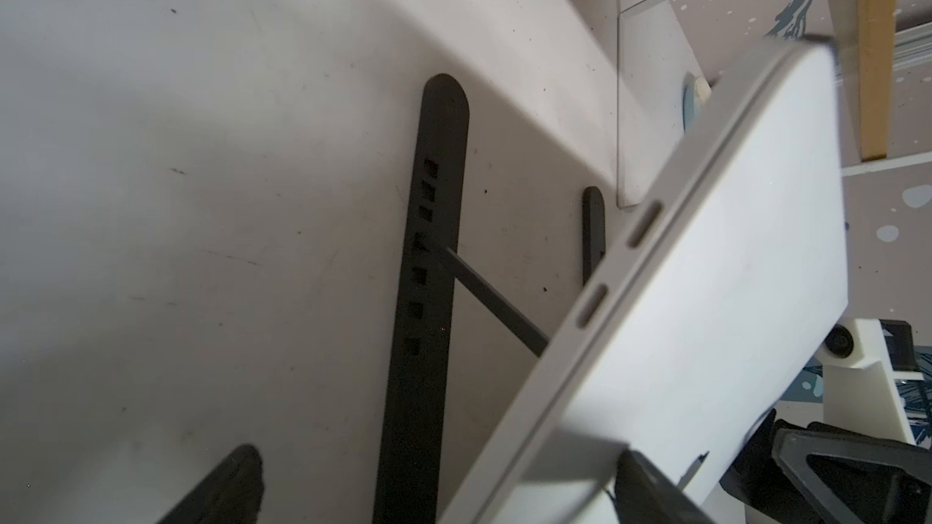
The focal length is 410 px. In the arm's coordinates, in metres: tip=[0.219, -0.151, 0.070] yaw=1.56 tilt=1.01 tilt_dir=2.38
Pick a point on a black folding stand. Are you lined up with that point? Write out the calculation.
Black folding stand: at (421, 267)
Spot straight below the gripper: (444, 466)
Gap right in the image ~ 0.046 m, after correcting for the viewing angle (in raw pixels, the point is left of the landing spot)
Gap up in the image ~ 0.052 m
Image right, in the arm's axes = (cos(yaw), sin(yaw)) = (cos(1.56), sin(1.56)) = (0.011, 1.000)
Image up, in the arm's axes = (-sin(yaw), cos(yaw)) = (-1.000, 0.011)
Move = gap right * image right + gap up * image up = 0.046 * (0.011, 1.000) + 0.052 * (-1.000, 0.011) = (-0.051, 0.047) m
Target = tip + move = (0.219, -0.151) + (-0.051, 0.047) = (0.168, -0.104) m
Length of the move = sqrt((-0.051)**2 + 0.047**2) = 0.069 m
Lined up (within 0.02 m)? 0.069 >= 0.02, so no
